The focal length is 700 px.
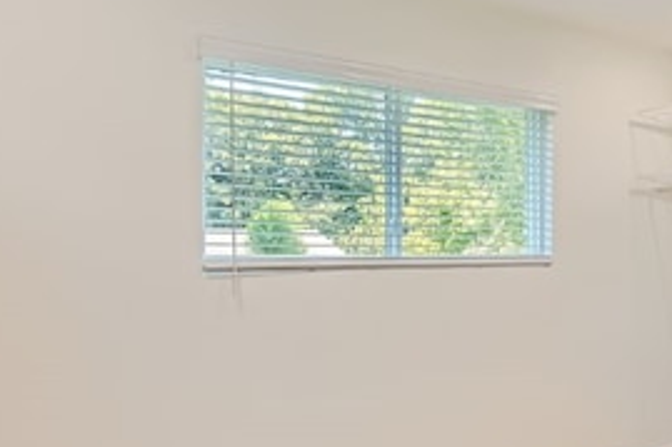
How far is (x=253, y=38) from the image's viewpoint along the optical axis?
8.93 feet

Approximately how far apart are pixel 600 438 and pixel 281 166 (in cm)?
222

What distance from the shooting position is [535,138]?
3.41 meters

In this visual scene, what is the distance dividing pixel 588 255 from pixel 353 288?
54.4 inches

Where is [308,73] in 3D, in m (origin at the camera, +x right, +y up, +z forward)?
(-0.09, 0.59, 2.83)

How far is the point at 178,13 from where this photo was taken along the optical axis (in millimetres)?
2611

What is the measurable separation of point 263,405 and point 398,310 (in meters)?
0.69

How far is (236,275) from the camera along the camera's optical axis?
2.67 meters

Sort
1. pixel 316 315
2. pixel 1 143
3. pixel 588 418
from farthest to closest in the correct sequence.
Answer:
1. pixel 588 418
2. pixel 316 315
3. pixel 1 143

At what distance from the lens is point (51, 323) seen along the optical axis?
2.39m

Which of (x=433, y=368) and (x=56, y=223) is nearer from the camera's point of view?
(x=56, y=223)

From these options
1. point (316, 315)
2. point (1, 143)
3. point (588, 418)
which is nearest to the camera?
point (1, 143)

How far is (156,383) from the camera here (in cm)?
253

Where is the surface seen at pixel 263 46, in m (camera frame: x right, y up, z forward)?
(-0.26, 0.67, 2.73)

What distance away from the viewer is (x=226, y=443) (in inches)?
103

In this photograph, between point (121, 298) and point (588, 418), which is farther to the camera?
point (588, 418)

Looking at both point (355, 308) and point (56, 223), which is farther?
point (355, 308)

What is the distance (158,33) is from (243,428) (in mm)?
1463

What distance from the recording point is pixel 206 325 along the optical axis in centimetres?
261

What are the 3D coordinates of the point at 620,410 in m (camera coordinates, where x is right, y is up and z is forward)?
(1.55, -1.02, 3.57)

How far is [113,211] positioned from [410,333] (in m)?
1.30

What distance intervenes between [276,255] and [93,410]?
83cm

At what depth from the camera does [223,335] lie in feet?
8.66
